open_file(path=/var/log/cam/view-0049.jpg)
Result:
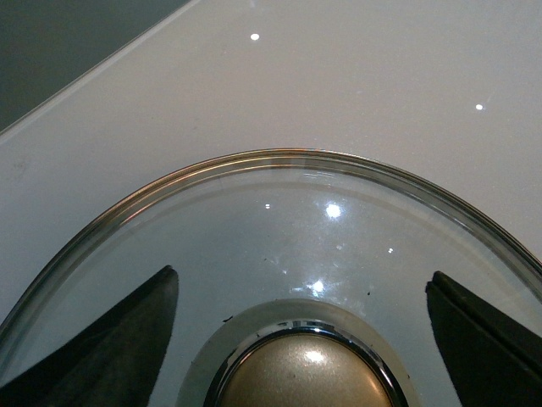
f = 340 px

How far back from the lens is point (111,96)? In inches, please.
8.9 inches
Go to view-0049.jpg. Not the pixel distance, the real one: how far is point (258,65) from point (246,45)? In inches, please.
1.1 inches
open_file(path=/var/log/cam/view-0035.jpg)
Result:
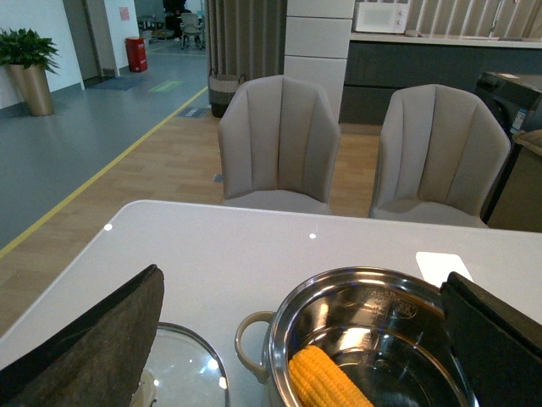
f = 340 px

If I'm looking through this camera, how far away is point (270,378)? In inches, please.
12.3 inches
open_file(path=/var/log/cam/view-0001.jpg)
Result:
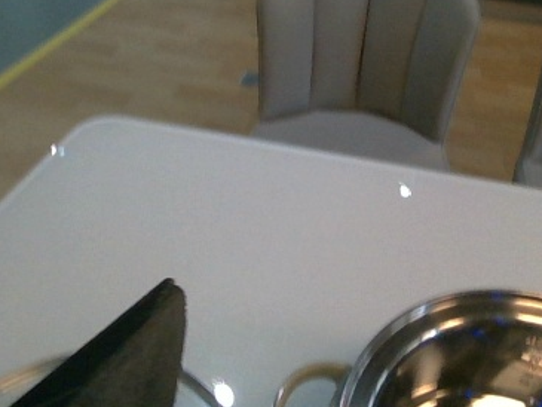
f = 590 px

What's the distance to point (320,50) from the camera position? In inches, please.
53.6 inches
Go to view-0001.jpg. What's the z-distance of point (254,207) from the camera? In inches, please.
26.8 inches
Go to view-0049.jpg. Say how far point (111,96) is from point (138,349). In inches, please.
7.7 inches
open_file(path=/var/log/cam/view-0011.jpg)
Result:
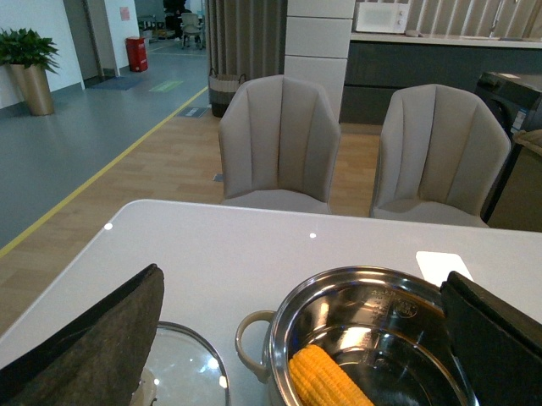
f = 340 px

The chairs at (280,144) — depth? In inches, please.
56.0 inches
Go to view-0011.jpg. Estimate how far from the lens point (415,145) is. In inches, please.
52.0 inches
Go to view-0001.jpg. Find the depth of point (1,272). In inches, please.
23.3 inches
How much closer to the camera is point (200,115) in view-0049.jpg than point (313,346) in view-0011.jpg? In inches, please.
6.3 inches
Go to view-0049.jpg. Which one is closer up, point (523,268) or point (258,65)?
point (523,268)
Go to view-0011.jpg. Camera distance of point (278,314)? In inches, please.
14.2 inches
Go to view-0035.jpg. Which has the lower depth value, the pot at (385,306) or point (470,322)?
point (470,322)
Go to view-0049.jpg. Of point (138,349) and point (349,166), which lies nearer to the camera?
point (138,349)
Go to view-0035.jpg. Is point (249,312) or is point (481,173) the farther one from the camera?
point (481,173)
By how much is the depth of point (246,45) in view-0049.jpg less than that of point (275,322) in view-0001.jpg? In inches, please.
11.4 inches
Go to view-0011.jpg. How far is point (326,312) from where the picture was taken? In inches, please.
15.9 inches
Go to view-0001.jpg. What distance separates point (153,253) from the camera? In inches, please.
24.3 inches
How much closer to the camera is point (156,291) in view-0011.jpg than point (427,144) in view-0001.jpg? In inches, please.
48.7 inches
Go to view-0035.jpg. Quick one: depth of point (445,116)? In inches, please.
50.4 inches
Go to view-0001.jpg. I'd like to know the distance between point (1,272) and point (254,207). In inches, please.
10.2 inches
